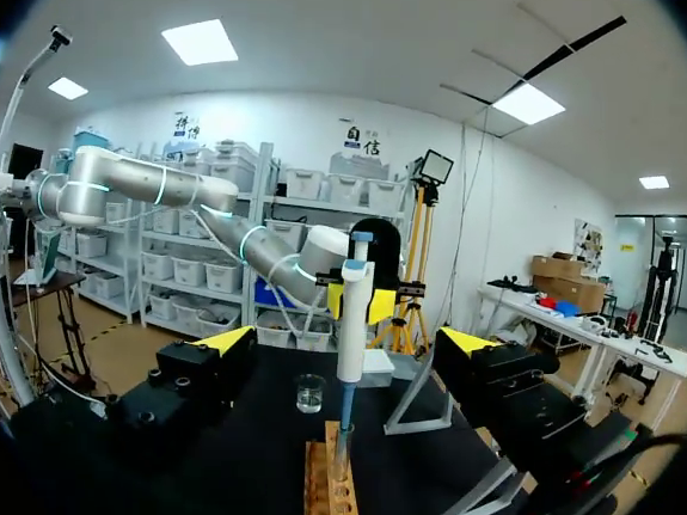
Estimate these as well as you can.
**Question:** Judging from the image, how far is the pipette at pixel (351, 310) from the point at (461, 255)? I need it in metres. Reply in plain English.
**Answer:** Best guess: 2.75 metres.

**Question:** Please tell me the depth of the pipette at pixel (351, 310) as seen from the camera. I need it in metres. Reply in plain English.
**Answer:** It's 0.20 metres away.

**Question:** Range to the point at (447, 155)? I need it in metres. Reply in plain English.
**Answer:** Looks like 2.47 metres.

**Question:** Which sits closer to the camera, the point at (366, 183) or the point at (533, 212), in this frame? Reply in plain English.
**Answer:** The nearer one is the point at (366, 183).

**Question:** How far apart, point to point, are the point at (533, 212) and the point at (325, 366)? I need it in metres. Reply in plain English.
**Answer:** Looks like 3.39 metres.

